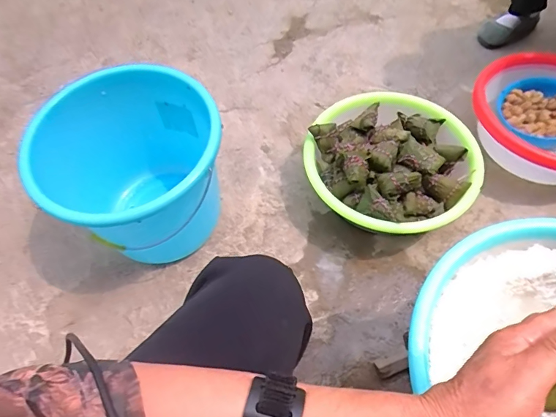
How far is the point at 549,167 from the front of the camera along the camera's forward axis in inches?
37.01

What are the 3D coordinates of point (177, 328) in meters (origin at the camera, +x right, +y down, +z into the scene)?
(-0.083, 0.099, 0.337)

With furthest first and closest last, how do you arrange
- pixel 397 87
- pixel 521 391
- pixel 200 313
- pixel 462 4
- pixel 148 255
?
1. pixel 462 4
2. pixel 397 87
3. pixel 148 255
4. pixel 200 313
5. pixel 521 391

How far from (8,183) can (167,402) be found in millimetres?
1008

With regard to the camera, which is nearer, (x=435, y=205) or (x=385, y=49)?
(x=435, y=205)

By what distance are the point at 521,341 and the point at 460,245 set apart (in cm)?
24.6

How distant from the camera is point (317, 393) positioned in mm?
266

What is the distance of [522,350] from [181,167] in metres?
0.853

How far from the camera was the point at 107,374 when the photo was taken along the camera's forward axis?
0.259 metres

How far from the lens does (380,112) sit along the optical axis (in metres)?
0.957

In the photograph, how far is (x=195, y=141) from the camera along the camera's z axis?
3.036 feet

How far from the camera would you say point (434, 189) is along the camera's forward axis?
82.9cm

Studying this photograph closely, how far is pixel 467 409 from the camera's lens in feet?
0.805

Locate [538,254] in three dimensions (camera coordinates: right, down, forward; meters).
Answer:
(0.339, 0.060, 0.531)

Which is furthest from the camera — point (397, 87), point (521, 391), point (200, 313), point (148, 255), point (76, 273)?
point (397, 87)

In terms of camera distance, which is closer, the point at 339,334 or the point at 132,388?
the point at 132,388

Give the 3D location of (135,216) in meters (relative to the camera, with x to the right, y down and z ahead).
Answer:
(-0.213, 0.013, 0.612)

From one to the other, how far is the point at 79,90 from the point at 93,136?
12.4cm

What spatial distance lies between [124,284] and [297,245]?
0.383 meters

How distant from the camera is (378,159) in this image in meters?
0.821

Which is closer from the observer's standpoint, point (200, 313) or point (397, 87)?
point (200, 313)

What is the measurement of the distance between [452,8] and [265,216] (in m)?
0.926

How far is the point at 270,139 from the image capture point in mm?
1084
